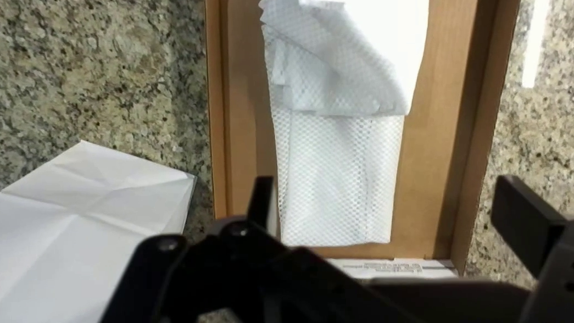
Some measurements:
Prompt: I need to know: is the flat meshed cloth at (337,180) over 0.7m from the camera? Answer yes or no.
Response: no

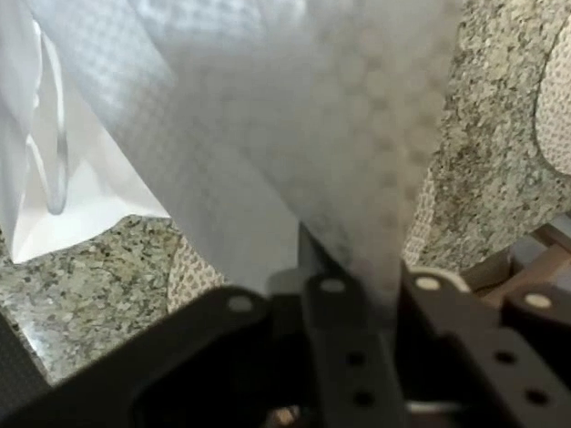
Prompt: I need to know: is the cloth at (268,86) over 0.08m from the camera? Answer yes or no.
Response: yes

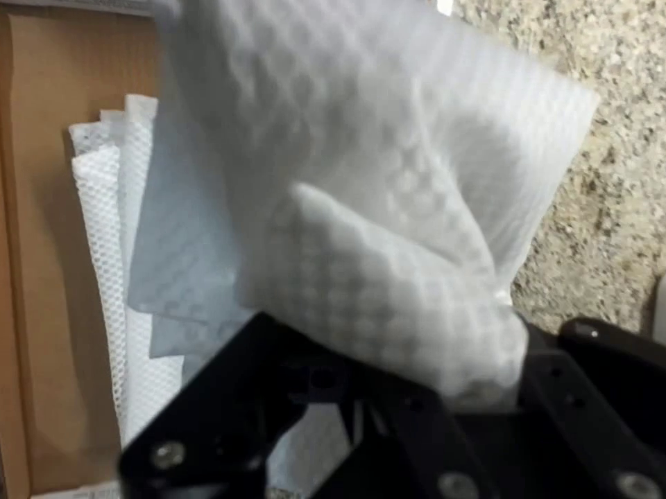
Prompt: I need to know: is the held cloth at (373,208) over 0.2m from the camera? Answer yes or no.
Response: no

